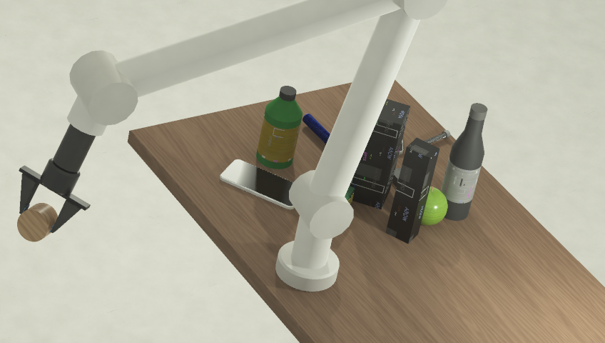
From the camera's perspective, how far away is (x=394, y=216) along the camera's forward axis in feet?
14.244

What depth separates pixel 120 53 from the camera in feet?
20.616

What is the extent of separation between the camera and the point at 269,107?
14.513 ft

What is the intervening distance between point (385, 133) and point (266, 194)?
24.5cm

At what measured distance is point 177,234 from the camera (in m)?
5.713

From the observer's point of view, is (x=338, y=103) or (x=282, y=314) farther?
(x=338, y=103)

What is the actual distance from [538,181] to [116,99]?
2.525m

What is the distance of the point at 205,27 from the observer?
21.167 ft

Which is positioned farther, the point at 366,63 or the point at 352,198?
the point at 352,198

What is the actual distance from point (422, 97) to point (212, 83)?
559 mm

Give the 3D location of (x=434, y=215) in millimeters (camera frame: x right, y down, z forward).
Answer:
(236, 79, 4372)

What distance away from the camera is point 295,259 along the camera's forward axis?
165.16 inches

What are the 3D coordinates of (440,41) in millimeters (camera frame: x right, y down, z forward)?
(374, -351, 6599)

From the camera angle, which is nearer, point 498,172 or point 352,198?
point 352,198

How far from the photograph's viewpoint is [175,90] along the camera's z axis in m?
6.190

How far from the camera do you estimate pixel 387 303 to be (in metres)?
4.207

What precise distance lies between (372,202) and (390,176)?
60mm
